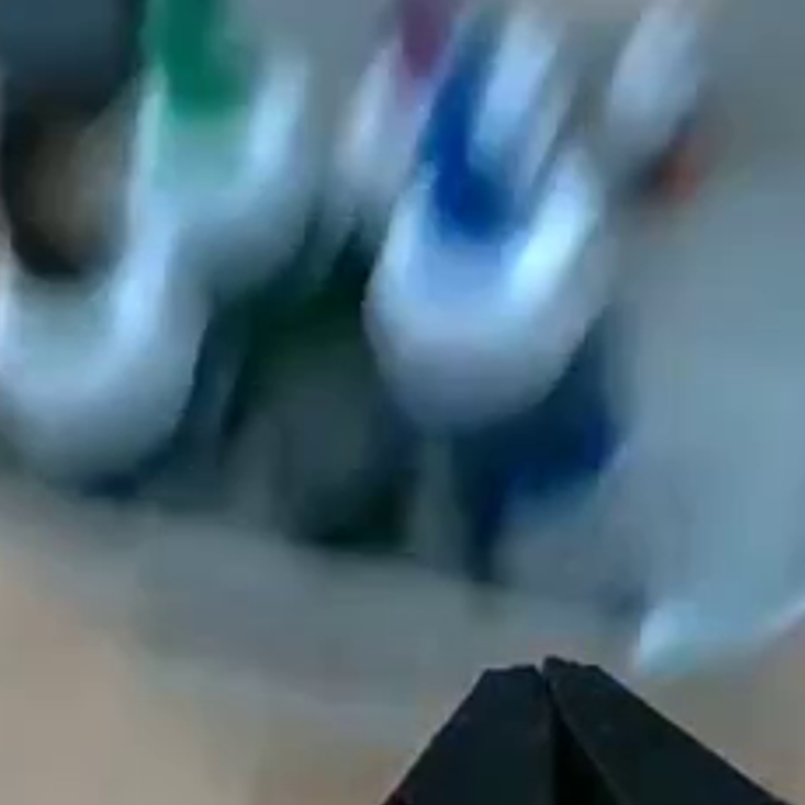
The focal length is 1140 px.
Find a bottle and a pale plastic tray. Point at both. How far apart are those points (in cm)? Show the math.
Bottle: pixel (225, 155), depth ≈ 16.1 cm
Pale plastic tray: pixel (761, 274), depth ≈ 26.8 cm
Gap in the image plane ≈ 10.8 cm
Depth gap = 26.8 − 16.1 = 10.7 cm
Distance = √(gap in the image plane² + depth gap²) = √(10.8² + 10.7²) = 15.2 cm
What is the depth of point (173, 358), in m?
0.150
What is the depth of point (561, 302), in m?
0.138
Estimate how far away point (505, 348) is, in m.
0.138
